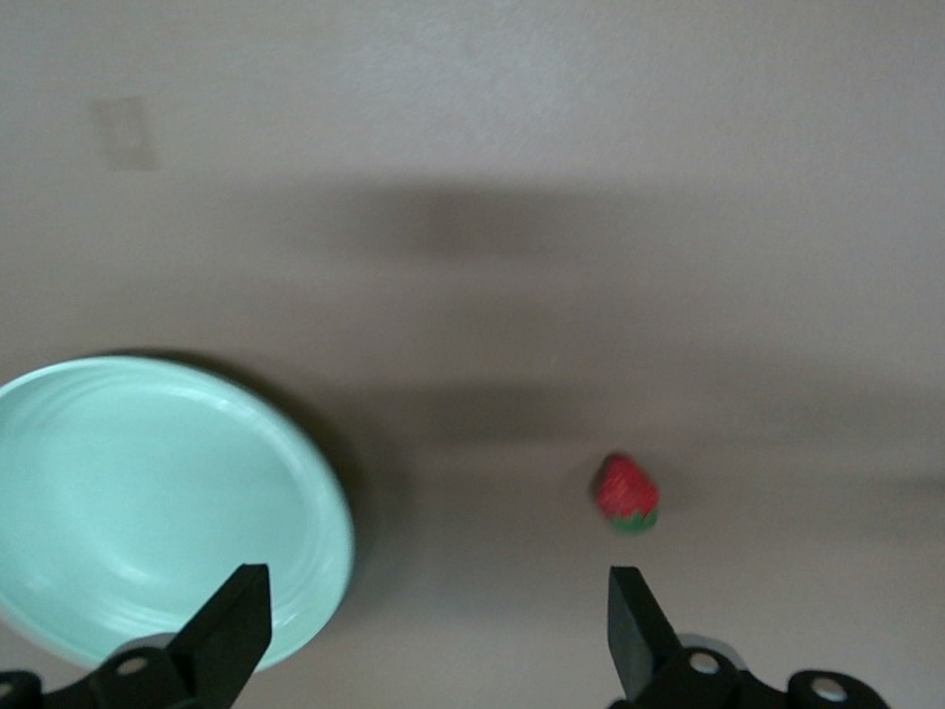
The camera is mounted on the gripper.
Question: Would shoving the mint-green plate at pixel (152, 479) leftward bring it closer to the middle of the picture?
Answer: no

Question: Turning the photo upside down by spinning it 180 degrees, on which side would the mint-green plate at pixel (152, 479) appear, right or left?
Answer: right

